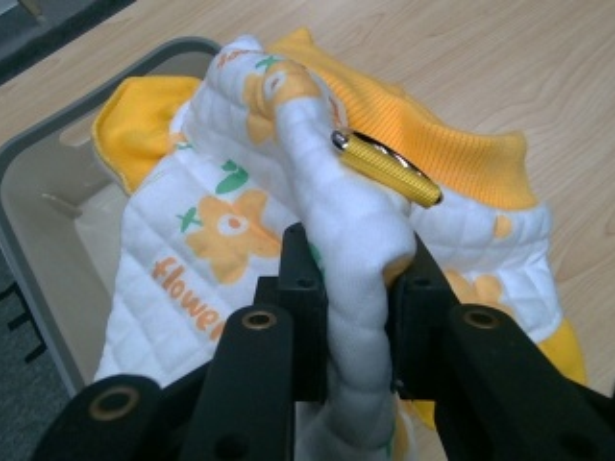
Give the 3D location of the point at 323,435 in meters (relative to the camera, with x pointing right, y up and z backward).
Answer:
(0.003, -0.042, -0.086)

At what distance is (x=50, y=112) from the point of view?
0.407 m

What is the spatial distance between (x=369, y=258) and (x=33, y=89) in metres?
0.472

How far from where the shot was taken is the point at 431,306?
0.251 ft

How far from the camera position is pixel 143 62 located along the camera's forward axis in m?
0.304

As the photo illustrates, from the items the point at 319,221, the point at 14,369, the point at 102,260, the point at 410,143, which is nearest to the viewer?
the point at 319,221

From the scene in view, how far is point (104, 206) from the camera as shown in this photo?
363 mm

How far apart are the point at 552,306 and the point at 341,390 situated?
80mm

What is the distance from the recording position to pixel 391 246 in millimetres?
76

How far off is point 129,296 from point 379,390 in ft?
0.235

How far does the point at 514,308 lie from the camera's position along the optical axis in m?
0.118

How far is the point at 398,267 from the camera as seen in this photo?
0.079m

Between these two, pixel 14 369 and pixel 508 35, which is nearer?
pixel 508 35

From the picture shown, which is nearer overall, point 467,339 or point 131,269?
point 467,339

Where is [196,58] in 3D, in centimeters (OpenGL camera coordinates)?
(-8.4, 13.0, -31.5)

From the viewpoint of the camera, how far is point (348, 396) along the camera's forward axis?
0.081 m

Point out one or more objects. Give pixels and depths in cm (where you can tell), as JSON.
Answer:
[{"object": "gold clip", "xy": [387, 168]}, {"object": "white quilted garment", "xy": [223, 250], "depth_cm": 11.1}]

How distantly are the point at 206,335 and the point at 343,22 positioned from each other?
38.4cm
